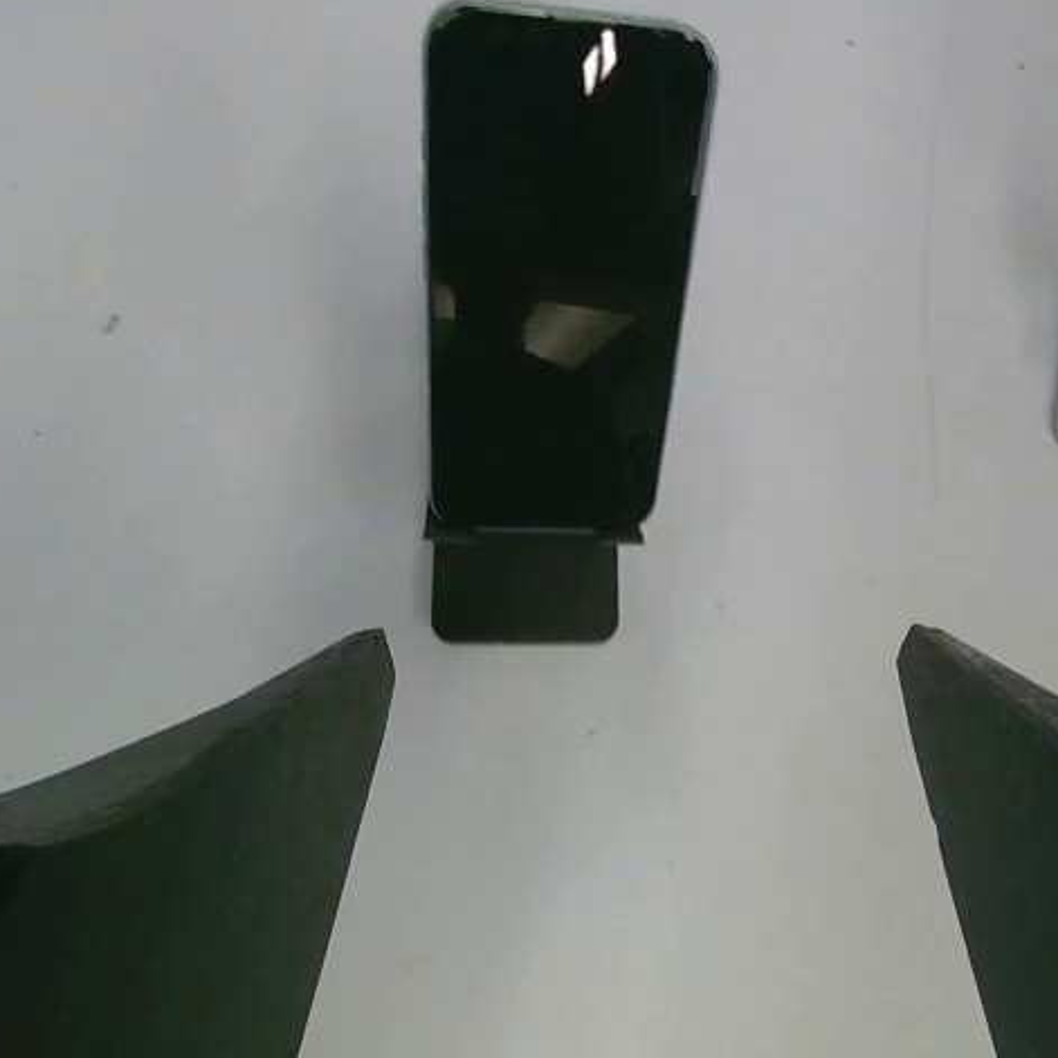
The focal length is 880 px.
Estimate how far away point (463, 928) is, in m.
0.30
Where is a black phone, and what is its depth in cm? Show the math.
Pixel: (564, 147)
Edges: (427, 266), (688, 266)
Span in the image = 688 - 427 = 261 px
Actual span: about 6.9 cm
Depth = focal length * actual span / span in the image = 880 * 6.9 / 261 = 23.3 cm
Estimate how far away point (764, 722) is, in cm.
34.4
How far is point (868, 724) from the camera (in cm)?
35.1
